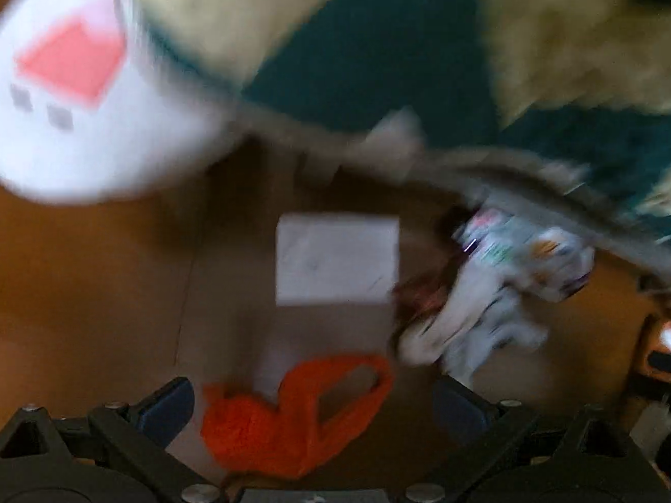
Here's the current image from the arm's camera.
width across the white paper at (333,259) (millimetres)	127
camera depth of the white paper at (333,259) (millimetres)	385
